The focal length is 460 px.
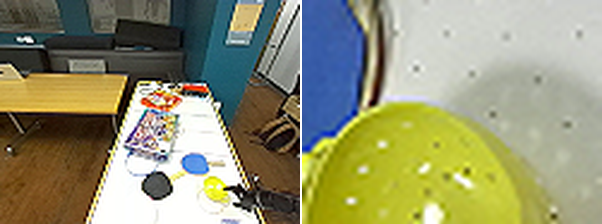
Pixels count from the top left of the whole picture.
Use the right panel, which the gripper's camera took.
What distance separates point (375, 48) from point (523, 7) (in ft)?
0.304

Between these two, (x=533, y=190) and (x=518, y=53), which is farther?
(x=518, y=53)

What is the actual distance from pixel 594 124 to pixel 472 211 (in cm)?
6.2

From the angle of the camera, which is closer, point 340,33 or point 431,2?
point 431,2

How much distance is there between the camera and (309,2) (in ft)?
0.985

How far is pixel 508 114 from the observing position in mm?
203

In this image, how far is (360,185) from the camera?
0.215m

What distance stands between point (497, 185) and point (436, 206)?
1.43 inches

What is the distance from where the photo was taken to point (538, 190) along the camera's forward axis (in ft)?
0.484

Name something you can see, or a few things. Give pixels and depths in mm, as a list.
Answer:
- blue bowl [304, 94]: 300 mm

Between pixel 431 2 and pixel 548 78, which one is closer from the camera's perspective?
pixel 548 78

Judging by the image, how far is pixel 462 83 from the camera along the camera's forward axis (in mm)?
223

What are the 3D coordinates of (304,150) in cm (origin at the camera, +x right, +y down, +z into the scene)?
(-9.2, 2.4, 29.8)

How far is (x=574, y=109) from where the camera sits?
0.593 ft

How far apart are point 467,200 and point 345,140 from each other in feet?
0.189

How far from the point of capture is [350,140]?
198 mm

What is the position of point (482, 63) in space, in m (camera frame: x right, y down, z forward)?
(0.015, -0.023, 0.216)

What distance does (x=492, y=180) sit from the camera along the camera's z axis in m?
0.184
